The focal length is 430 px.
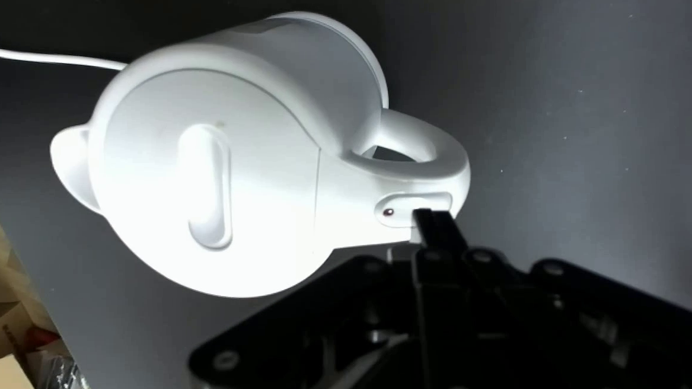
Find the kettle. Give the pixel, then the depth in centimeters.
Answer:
(264, 201), 19.3 centimeters

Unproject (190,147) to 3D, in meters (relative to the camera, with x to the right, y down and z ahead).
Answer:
(-0.067, -0.020, 0.187)

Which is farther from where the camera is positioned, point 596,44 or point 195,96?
point 596,44

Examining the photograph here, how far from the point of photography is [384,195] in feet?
0.622

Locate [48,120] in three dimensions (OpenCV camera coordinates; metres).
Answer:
(-0.270, -0.068, 0.401)

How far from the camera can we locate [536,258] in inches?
15.09

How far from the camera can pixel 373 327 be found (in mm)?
124

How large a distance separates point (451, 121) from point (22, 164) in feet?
1.329

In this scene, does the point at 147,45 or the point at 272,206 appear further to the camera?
the point at 147,45

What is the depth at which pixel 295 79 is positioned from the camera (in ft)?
0.590

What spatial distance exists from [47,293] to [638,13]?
616 millimetres

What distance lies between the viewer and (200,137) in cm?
18.5

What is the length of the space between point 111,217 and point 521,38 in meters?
0.287

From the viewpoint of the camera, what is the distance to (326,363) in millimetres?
104

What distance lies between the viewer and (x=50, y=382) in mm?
1521

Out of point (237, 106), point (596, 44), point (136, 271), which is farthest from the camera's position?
point (136, 271)

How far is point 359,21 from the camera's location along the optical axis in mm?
324

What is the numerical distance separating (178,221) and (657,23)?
0.331m
